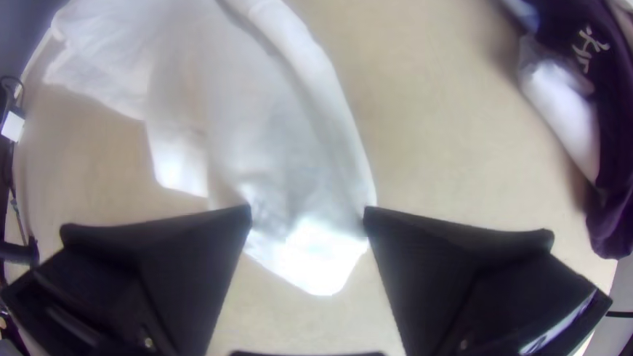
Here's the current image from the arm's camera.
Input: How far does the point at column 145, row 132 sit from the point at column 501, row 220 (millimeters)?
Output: Somewhere around 268 millimetres.
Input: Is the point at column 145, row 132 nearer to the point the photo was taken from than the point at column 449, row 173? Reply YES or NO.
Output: NO.
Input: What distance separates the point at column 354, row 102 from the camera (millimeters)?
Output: 154 millimetres, roughly.
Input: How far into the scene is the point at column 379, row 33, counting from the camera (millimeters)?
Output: Somewhere near 165 millimetres.
